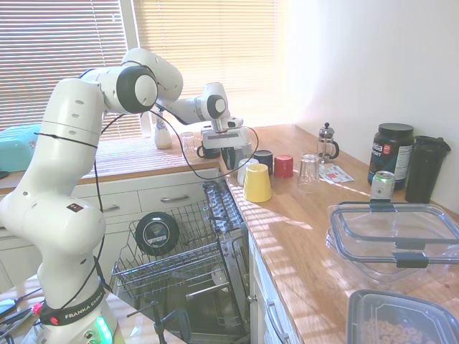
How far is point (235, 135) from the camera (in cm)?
109.2
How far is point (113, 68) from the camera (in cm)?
62.2
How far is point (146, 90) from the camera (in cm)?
61.4
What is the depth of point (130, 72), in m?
0.597
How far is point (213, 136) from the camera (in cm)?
113.9
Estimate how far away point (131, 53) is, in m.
0.686
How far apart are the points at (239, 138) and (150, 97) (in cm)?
50.8
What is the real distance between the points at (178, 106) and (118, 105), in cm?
38.3
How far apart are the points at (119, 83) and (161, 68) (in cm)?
16.2
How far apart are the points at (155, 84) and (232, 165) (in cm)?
57.6
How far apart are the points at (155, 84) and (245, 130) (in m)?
0.500
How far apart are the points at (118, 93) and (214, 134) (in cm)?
56.0
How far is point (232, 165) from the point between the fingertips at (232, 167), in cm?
1.9
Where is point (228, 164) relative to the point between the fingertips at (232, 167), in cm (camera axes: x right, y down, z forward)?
-1.5, -1.2, -1.2
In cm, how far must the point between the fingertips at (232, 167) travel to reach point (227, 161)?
3.4
